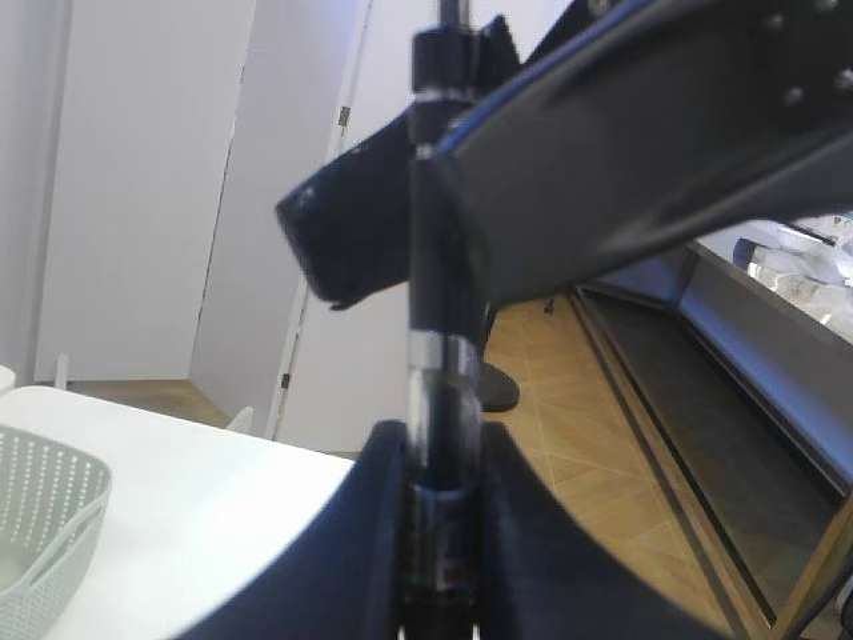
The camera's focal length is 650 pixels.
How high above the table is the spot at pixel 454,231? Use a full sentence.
The spot at pixel 454,231 is 37.0 centimetres above the table.
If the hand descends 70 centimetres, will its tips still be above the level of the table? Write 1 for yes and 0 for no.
0
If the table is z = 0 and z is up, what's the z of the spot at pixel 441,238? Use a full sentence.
Measured up from the table, the spot at pixel 441,238 is at 36.9 centimetres.
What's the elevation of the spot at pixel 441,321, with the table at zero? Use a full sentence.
Measured up from the table, the spot at pixel 441,321 is at 35.8 centimetres.
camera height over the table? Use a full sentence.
The lens's height over the table is 38.6 centimetres.
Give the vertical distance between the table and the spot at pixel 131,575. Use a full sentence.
Relative to the table, the height of the spot at pixel 131,575 is 0.0 centimetres.
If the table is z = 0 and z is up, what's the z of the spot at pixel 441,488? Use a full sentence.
The spot at pixel 441,488 is 33.7 centimetres above the table.
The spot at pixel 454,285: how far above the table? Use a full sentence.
The spot at pixel 454,285 is 36.4 centimetres above the table.
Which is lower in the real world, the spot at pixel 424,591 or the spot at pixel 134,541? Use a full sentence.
Of the spot at pixel 424,591 and the spot at pixel 134,541, the spot at pixel 134,541 is lower.
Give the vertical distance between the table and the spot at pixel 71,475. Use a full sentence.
The spot at pixel 71,475 is 7.4 centimetres above the table.
